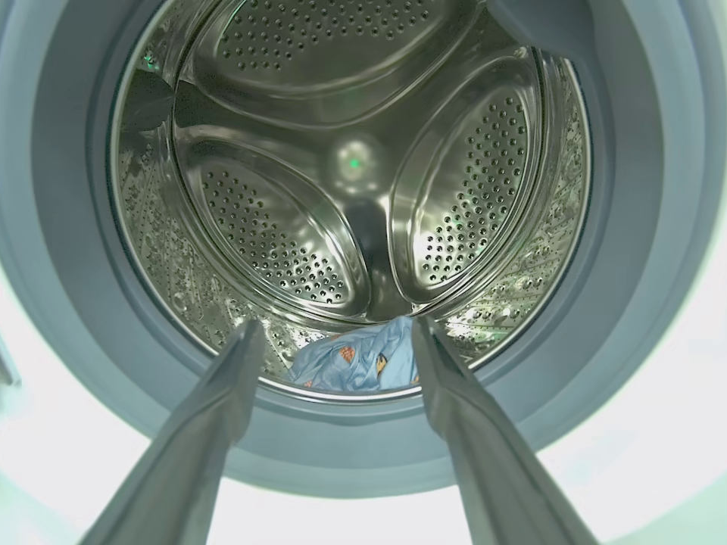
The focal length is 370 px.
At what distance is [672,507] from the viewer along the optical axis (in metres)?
0.211

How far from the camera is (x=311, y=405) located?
10.77 inches

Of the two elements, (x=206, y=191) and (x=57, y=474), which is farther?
(x=206, y=191)

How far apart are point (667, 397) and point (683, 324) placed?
45 mm

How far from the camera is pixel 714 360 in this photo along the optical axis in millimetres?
188

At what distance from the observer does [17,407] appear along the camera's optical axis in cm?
19.8

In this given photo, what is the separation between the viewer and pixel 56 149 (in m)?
0.154

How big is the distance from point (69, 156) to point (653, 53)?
243 millimetres

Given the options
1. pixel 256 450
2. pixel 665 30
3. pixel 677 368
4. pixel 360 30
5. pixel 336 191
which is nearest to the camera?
pixel 665 30

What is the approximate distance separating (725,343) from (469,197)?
32.5 cm

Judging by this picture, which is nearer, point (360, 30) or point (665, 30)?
point (665, 30)

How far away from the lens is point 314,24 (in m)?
0.392

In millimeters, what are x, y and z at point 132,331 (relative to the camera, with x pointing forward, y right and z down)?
(211, -132, 34)

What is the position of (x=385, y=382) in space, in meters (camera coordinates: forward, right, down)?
(0.347, 0.020, 0.101)

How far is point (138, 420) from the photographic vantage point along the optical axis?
204 millimetres

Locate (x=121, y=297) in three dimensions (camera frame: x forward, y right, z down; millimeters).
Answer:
(208, -138, 15)

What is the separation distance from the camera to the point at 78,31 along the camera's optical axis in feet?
0.442

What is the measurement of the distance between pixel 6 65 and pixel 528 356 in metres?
0.282

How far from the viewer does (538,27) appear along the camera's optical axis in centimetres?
17.0

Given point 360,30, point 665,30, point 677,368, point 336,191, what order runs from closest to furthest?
point 665,30, point 677,368, point 360,30, point 336,191

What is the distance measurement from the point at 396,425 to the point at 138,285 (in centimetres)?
19.0

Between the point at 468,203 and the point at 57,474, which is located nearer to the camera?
the point at 57,474

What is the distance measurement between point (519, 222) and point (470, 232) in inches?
2.36
